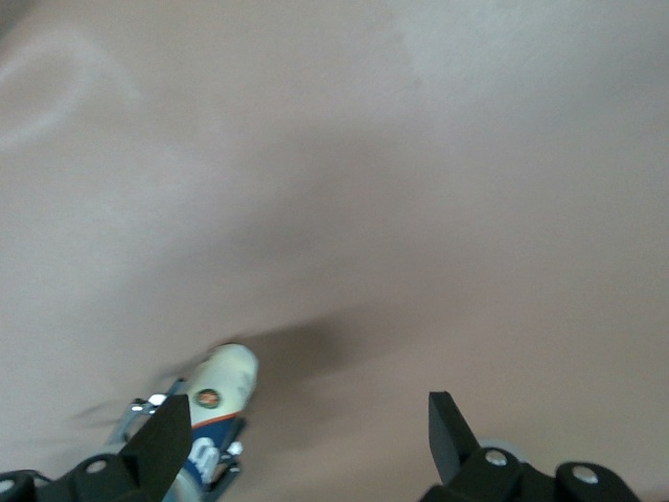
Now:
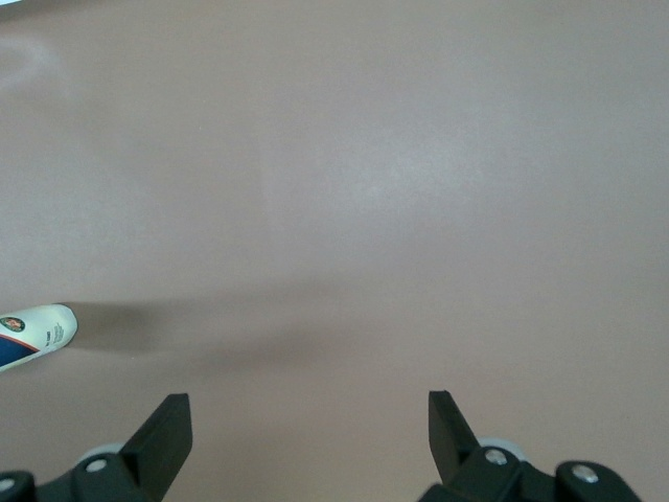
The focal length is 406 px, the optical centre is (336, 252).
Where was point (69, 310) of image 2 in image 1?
[243, 348]
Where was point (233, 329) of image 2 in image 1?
[439, 322]
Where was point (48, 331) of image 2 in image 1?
[239, 385]
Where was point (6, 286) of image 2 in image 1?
[167, 339]
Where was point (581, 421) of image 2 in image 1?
out of view
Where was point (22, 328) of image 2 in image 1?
[219, 400]
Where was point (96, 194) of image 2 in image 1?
[222, 210]
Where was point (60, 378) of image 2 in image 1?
[257, 413]
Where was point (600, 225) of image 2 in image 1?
out of view
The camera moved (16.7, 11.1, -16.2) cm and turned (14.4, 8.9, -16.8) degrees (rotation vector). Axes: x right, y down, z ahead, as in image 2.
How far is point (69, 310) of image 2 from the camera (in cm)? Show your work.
In image 1: (243, 348)
Lens distortion: small
Corrected for the turn = (243, 348) rotated by (-14.4, -8.9, 16.8) degrees = (118, 426)
Parallax in y = 426 - 310 = 116 px
Pixels from centre = 426 - 252 = 174 px
Depth = (focal length · move down - pixels from centre · move ahead) / parallax = (406 · 11.1 - 174 · (-16.2)) / 116 = (4506.6 - (-2818.8)) / 116 = 7325.4 / 116 = 63.1 cm
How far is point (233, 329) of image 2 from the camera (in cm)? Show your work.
In image 1: (439, 322)
Lens distortion: small
Corrected for the turn = (439, 322) rotated by (-14.4, -8.9, 16.8) degrees = (339, 450)
Parallax in y = 450 - 329 = 121 px
Pixels from centre = 450 - 252 = 198 px
Depth = (focal length · move down - pixels from centre · move ahead) / parallax = (406 · 11.1 - 198 · (-16.2)) / 121 = (4506.6 - (-3207.6)) / 121 = 7714.2 / 121 = 63.8 cm
